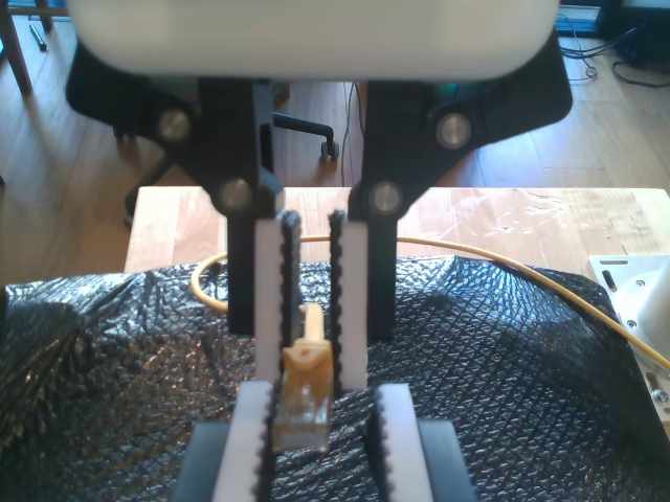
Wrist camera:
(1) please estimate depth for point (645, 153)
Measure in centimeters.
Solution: 206.1 centimeters
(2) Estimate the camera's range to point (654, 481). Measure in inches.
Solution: 17.2 inches
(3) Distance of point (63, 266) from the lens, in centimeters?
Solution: 154.0 centimeters
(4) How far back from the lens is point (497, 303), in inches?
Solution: 20.3 inches
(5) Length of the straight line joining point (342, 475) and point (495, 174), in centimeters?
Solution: 163.5 centimeters
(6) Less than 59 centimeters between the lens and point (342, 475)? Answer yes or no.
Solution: yes
